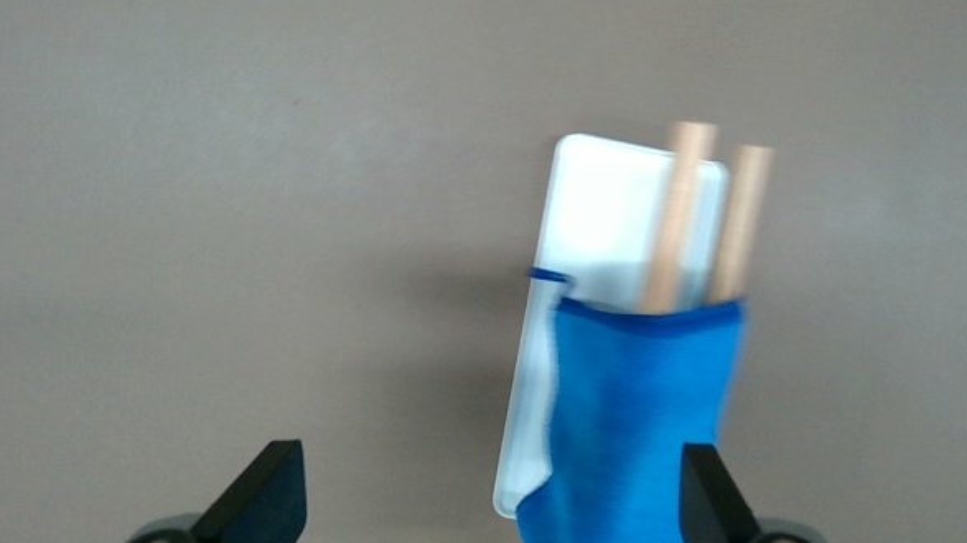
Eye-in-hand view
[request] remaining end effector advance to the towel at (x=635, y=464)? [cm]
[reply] Around 11.2 centimeters forward.
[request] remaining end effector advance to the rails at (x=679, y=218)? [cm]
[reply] Around 11.2 centimeters forward.
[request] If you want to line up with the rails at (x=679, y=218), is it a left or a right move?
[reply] Confirmed: right.
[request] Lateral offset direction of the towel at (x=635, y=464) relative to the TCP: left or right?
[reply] The towel at (x=635, y=464)? right.
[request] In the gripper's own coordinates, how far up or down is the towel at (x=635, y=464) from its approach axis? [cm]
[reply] The gripper should go 4.6 centimeters down.
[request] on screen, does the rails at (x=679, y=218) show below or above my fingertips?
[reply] The rails at (x=679, y=218) appears above the fingertips in the image.
